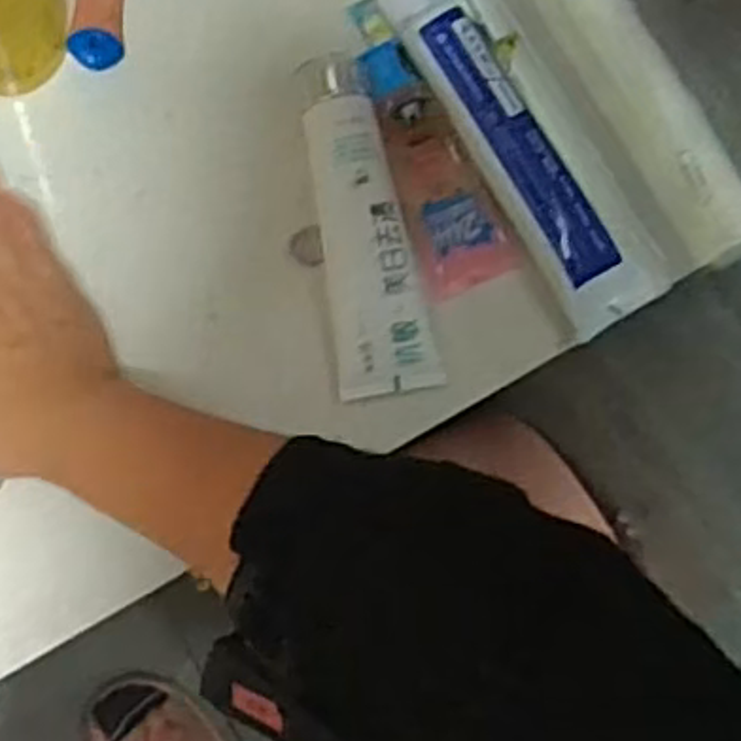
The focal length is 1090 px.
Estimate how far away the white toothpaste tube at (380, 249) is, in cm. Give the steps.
Edges: (328, 56), (396, 394)
True span ≈ 17.0 cm
Span in the image = √((396 - 328)² + (394 - 56)²) = 345 px
Depth = focal length × true span / span in the image = 1090 × 17.0 / 345 = 53.7 cm
